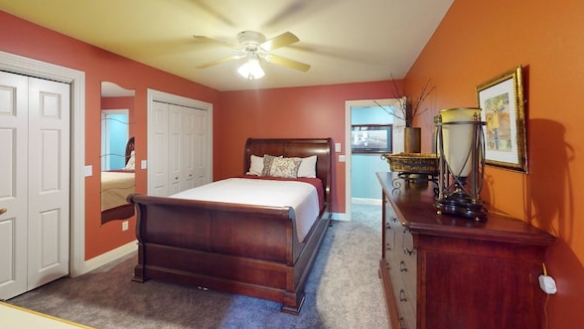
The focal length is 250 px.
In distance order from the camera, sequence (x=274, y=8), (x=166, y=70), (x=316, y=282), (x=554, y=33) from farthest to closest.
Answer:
(x=166, y=70) > (x=316, y=282) > (x=274, y=8) > (x=554, y=33)

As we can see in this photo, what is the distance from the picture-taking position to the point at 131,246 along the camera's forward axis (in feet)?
10.9

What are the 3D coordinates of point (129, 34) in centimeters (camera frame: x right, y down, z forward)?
(-159, -128, 257)

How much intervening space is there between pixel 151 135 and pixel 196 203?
6.48ft

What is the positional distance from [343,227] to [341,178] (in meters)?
0.84

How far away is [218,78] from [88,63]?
1.70 metres

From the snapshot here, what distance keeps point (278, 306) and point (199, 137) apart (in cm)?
337

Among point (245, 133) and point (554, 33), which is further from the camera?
point (245, 133)

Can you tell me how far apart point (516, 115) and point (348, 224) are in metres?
3.45

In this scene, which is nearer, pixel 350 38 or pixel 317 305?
pixel 317 305

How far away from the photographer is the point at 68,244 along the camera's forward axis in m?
2.64

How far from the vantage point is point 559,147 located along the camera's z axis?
0.87m

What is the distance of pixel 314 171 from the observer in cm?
421

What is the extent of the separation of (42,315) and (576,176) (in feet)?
5.86

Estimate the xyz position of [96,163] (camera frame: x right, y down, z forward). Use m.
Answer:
(-2.16, -0.01, 2.89)

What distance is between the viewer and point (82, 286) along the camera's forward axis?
2449 millimetres

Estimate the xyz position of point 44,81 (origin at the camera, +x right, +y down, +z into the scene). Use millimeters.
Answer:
(-2285, -768, 2432)

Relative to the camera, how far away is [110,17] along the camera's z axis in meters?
2.25

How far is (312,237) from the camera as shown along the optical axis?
276 centimetres

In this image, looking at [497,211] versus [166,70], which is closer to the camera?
[497,211]

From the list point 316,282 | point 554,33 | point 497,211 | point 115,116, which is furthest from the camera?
point 115,116

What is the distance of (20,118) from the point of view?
89.4 inches

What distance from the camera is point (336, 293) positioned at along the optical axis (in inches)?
89.4
